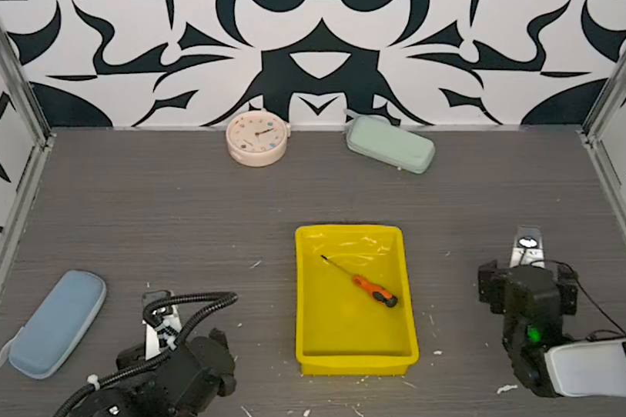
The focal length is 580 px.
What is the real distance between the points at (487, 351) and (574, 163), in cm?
50.4
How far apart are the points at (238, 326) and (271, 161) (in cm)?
36.2
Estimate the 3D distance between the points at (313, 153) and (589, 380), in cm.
69.4
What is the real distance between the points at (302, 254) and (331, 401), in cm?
23.1
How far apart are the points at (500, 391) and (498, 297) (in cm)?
14.3
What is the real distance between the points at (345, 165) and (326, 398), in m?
0.483
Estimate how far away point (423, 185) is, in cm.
115.1
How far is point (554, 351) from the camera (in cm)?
68.2
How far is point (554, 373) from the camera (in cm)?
68.0
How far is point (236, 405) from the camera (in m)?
0.871
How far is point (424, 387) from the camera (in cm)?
88.6
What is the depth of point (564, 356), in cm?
66.6
